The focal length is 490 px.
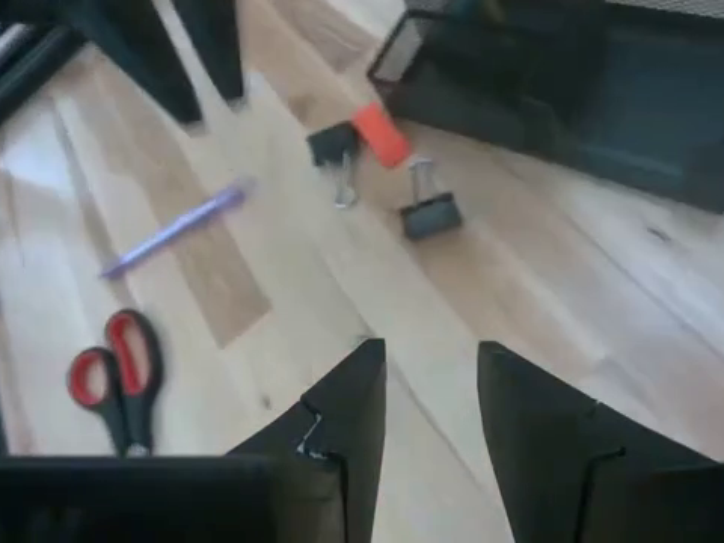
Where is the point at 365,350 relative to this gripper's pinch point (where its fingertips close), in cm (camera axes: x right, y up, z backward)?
(-1.5, 0.3, 1.1)

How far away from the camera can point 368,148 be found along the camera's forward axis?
1.063 ft

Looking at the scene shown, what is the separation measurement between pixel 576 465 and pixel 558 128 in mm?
246

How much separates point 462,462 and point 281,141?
25.0 cm

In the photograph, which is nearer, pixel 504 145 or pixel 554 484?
pixel 554 484

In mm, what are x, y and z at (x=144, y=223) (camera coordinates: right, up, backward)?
(-170, 37, -391)

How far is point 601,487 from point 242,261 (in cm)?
30.4

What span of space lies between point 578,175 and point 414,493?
18.8 centimetres

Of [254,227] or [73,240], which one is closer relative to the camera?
[254,227]

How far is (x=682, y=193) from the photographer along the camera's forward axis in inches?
9.19

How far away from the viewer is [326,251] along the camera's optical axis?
1.023 feet

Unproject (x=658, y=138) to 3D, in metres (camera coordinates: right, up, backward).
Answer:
(0.155, 0.070, -0.247)

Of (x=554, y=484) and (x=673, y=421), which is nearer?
(x=554, y=484)

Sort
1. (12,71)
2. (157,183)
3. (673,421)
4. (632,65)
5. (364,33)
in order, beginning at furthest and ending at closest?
1. (12,71)
2. (157,183)
3. (364,33)
4. (632,65)
5. (673,421)

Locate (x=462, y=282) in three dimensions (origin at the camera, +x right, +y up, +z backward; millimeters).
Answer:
(55, -6, -268)

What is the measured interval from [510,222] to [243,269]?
0.581 ft

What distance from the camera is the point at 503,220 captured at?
26.9 cm

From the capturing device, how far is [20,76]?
0.518 m

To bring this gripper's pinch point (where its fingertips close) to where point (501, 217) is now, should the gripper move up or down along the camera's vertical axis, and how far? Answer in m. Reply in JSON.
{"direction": "up", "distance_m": 0.049}

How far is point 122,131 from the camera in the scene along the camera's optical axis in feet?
1.456

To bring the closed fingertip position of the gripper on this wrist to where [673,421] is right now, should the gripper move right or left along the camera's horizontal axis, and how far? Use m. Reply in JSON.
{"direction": "right", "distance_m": 0.121}

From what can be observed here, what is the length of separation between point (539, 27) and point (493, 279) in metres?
0.147

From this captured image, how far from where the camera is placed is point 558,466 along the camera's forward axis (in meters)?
0.066

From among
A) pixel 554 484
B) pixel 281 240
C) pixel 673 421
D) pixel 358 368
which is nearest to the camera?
pixel 554 484

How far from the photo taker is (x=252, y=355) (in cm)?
30.9

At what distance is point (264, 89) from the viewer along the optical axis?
385 mm

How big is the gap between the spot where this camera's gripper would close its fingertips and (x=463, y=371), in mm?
151
